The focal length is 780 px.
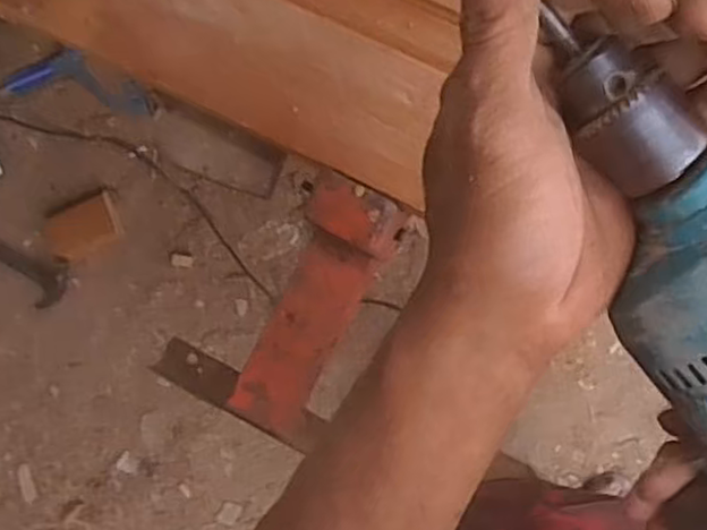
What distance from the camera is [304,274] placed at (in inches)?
23.31

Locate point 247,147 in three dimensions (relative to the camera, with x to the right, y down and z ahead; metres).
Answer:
(-0.081, -0.089, 0.622)

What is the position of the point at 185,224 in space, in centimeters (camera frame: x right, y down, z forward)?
(-29.1, -6.5, 139.0)

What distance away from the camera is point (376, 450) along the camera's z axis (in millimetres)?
281

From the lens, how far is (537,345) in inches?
10.42

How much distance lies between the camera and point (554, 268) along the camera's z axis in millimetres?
244

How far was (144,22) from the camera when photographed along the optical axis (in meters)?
0.600

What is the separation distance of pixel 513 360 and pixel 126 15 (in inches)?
18.04

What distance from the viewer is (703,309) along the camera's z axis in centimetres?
23.9

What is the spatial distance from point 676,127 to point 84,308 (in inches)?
52.45

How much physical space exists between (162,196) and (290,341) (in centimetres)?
86.7

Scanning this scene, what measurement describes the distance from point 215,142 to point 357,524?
402 millimetres

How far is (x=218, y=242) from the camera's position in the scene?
1379mm

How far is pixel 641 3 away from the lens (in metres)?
0.220

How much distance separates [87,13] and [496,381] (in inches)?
18.77

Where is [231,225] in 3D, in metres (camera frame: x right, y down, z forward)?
(-0.210, -0.064, 1.385)

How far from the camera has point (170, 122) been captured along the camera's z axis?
2.056 feet
